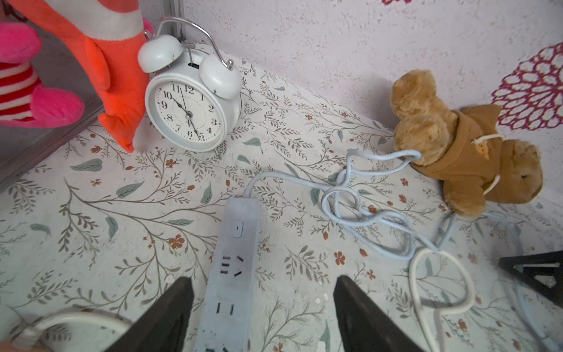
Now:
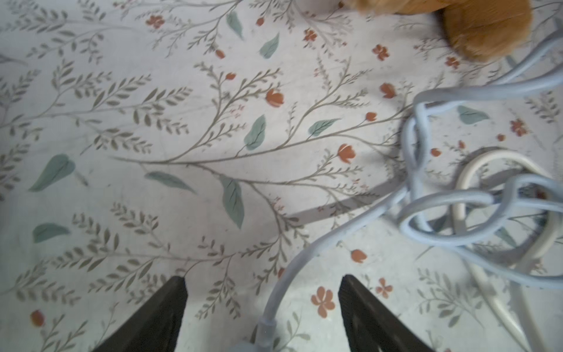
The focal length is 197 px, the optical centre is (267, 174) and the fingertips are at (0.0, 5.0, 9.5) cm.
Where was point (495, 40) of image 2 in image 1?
[465, 204]
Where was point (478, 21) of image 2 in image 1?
[458, 192]
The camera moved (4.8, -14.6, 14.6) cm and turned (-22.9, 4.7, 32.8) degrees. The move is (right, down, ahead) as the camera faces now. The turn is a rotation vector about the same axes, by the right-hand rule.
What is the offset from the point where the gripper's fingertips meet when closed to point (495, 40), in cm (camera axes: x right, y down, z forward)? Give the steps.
Same point in image 1: (465, 204)
Lens distortion: small
Corrected for the turn = (465, 204) rotated by (22.9, -4.7, -32.8) degrees = (421, 13)
Parallax in x = 421 - 495 = -74 px
Pixels from centre = 421 - 267 = 154 px
Depth = (focal length · move right - pixels from centre · move ahead) / parallax = (197 · 4.8 - 154 · 14.6) / (-74) = (945.6 - 2248.4) / (-74) = -1302.8 / (-74) = 17.6 cm
Right of the camera ≈ 20.4 cm
Down from the camera ≈ -11.2 cm
From the fingertips = (right, down, depth) - fingertips = (20.4, -11.2, 17.6) - (0.0, 5.0, 9.5) = (20.4, -16.2, 8.1) cm
Between the fingers? no
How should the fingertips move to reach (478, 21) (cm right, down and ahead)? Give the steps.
Same point in image 1: (458, 192)
Lens distortion: small
Corrected for the turn = (458, 192) rotated by (22.9, -4.7, -32.8) degrees = (411, 3)
Parallax in x = 411 - 478 = -67 px
Pixels from centre = 411 - 267 = 144 px
Depth = (focal length · move right - pixels from centre · move ahead) / parallax = (197 · 4.8 - 144 · 14.6) / (-67) = (945.6 - 2102.4) / (-67) = -1156.8 / (-67) = 17.3 cm
Right of the camera ≈ 18.6 cm
Down from the camera ≈ -12.6 cm
From the fingertips = (right, down, depth) - fingertips = (18.6, -12.6, 17.3) - (0.0, 5.0, 9.5) = (18.6, -17.6, 7.8) cm
Between the fingers? no
